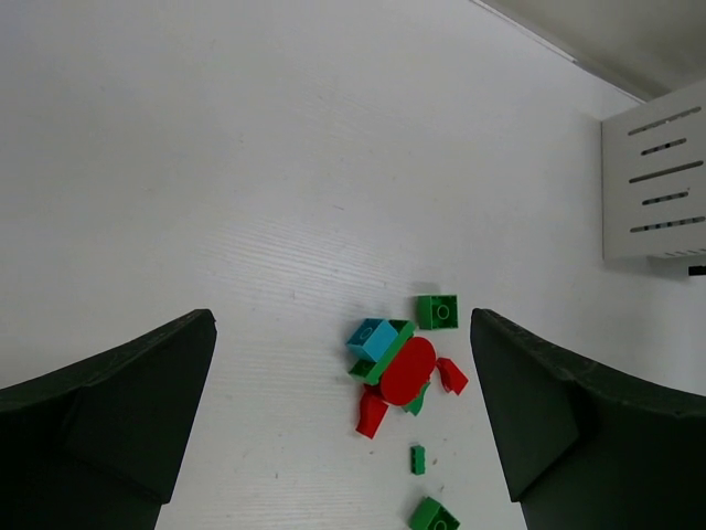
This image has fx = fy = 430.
[request] What side-to-side motion aligns the claw with the green brick near (437, 309)?
[reply] Right 8.1 centimetres
[request] how far in front of the tool tip is the green brick near (437, 309), along the approach
[reply] About 14.0 centimetres
